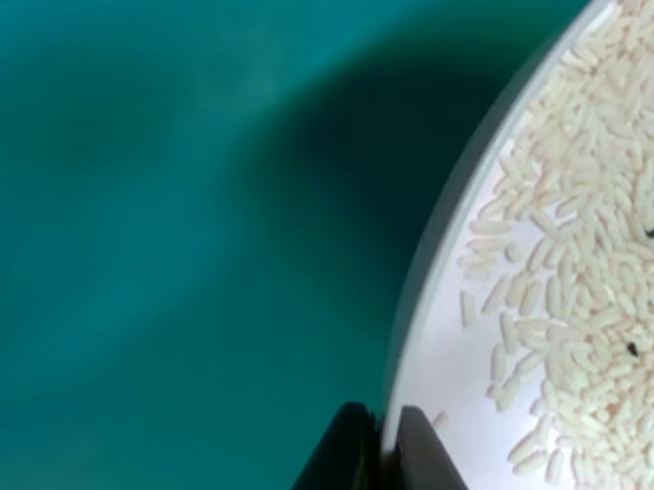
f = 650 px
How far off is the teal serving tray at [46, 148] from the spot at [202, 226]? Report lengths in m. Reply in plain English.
My estimate is 0.042 m.
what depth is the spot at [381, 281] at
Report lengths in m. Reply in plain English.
Roughly 0.194 m from the viewpoint.
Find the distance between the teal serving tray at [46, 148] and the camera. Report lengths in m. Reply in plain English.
The teal serving tray at [46, 148] sits about 0.160 m away.
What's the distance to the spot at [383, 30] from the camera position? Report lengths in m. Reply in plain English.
0.183 m or so.
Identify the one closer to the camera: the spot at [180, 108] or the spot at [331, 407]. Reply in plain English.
The spot at [180, 108] sits closer.
